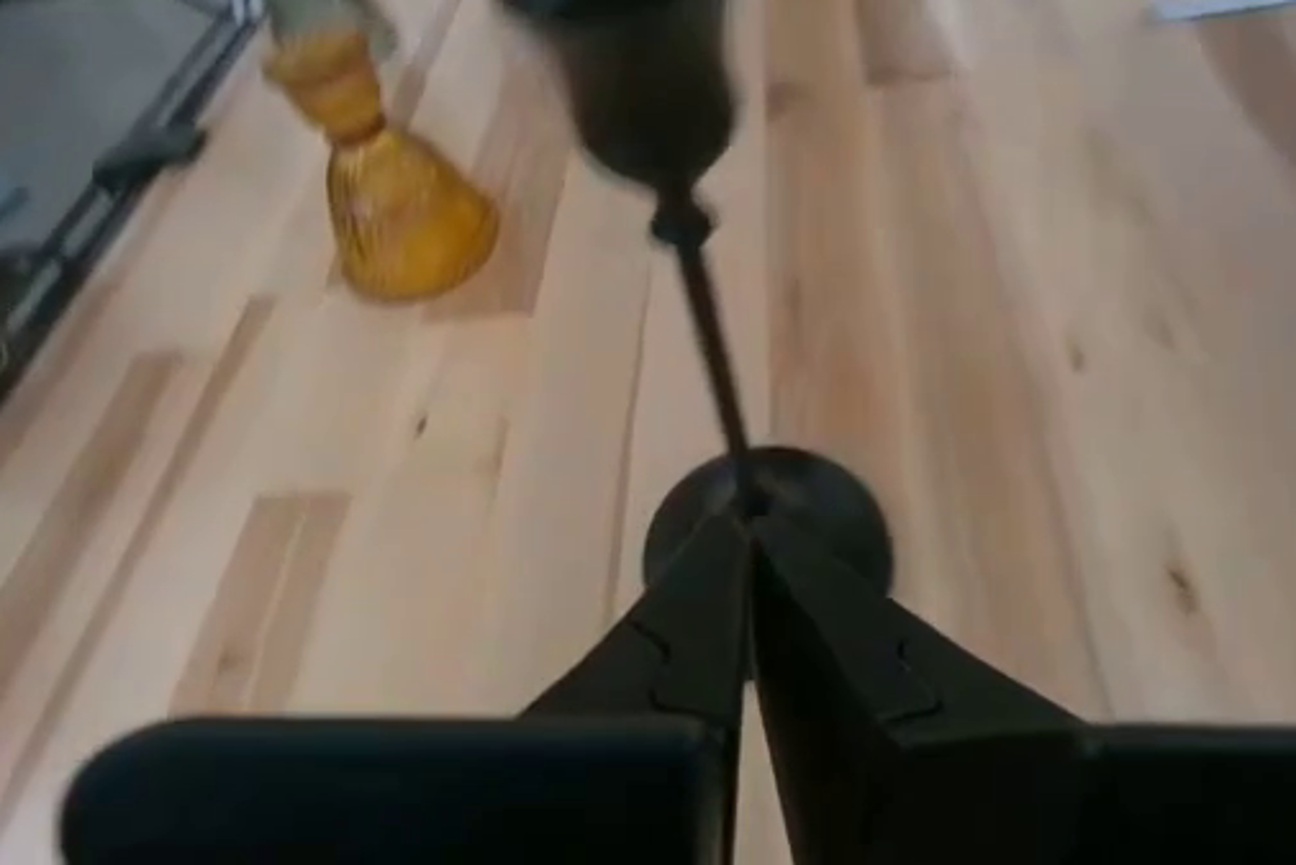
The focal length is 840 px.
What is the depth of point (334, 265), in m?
0.352
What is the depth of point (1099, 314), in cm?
25.6
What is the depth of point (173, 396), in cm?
32.1
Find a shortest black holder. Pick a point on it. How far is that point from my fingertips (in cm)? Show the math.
Where the fingertips would meet: pixel (751, 553), depth ≈ 10.9 cm
Shortest black holder: pixel (817, 496), depth ≈ 22.9 cm
Ahead = object depth − fingertip depth = 22.9 − 10.9 = 12.0 cm
Right of the fingertips ≈ 3.0 cm
Down from the fingertips ≈ 0.5 cm
Straight-line distance = √(ahead² + right² + down²) = √(12.0² + 3.0² + 0.5²) = 12.4 cm
